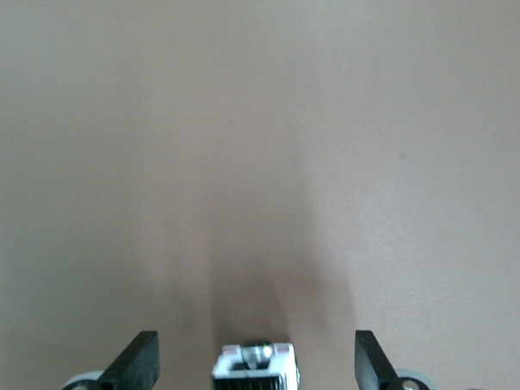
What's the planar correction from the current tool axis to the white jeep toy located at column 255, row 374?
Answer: Left 0.2cm; down 2.8cm.
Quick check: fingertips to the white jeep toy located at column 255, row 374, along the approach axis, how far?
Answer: 1.3cm.
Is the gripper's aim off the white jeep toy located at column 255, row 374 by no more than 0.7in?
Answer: No.
